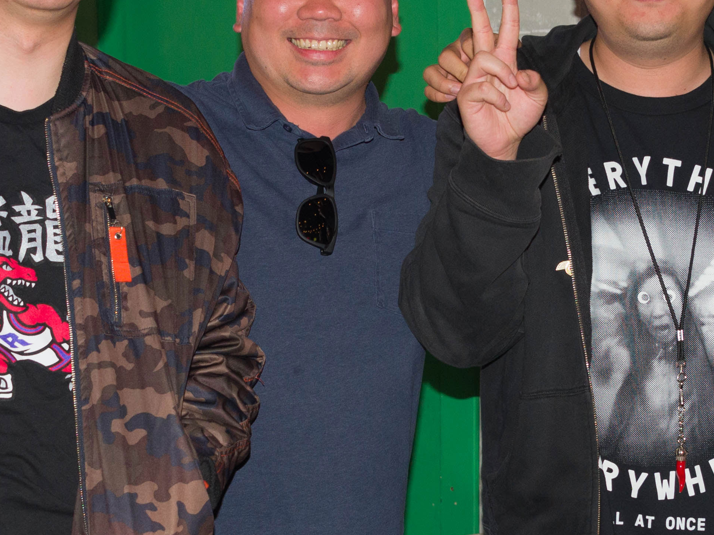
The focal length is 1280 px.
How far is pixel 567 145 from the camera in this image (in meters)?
2.40

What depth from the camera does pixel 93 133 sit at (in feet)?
7.51

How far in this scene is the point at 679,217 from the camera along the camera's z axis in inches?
92.3

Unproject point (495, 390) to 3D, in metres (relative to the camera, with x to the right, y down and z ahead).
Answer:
(0.27, 0.24, 2.45)

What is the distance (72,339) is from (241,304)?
1.06 feet

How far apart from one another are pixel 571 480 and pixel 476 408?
1.28 metres

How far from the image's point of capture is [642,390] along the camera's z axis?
230 centimetres

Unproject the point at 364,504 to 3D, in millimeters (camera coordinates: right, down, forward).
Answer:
(16, 454, 2448)

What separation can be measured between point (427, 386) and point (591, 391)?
1318 millimetres

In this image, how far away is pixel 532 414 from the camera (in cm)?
233

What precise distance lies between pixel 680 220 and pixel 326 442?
30.9 inches

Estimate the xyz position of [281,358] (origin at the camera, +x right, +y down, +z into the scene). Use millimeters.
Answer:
(-139, 173, 2447)

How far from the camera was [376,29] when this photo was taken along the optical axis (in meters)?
2.56

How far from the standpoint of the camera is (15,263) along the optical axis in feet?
7.23

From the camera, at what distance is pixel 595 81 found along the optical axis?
2.46 meters

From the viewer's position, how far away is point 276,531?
2.40 meters

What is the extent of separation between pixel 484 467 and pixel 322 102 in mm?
783

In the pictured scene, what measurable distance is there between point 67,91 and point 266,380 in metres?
0.63
